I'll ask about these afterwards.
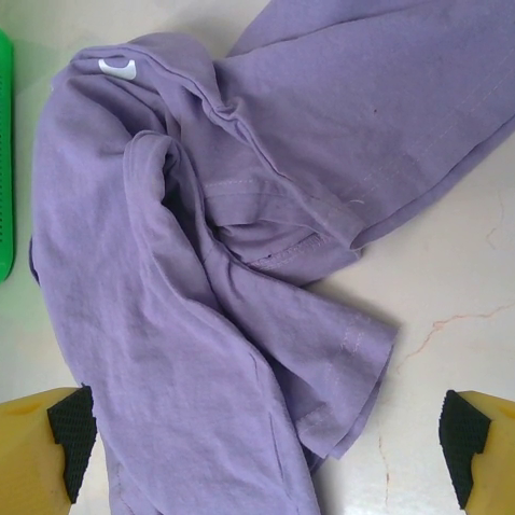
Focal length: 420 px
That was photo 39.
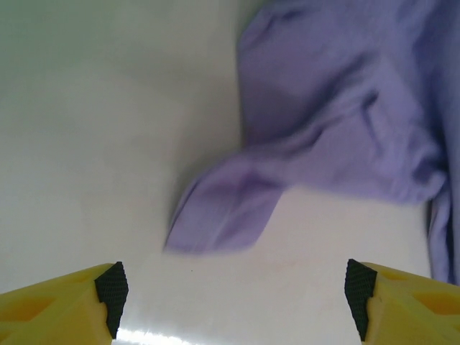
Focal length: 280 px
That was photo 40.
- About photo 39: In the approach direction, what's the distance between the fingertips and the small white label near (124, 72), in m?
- About 0.210 m
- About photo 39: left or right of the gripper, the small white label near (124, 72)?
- Left
